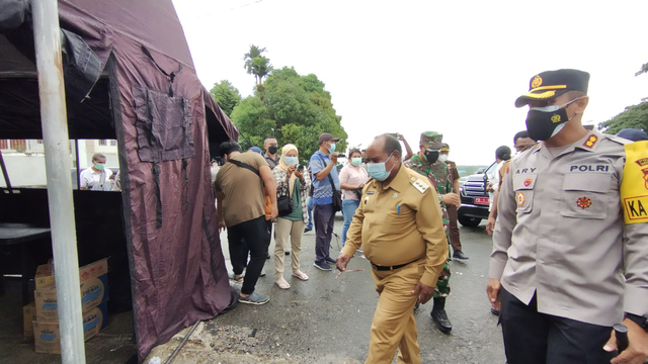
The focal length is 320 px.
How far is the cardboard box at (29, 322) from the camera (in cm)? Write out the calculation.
Endpoints: (29, 303), (29, 338)
Physical span ~ 35.7 cm
Apparent span = 338 - 303 = 35 px
Depth = focal length * physical span / apparent span = 320 * 35.7 / 35 = 326.4 cm
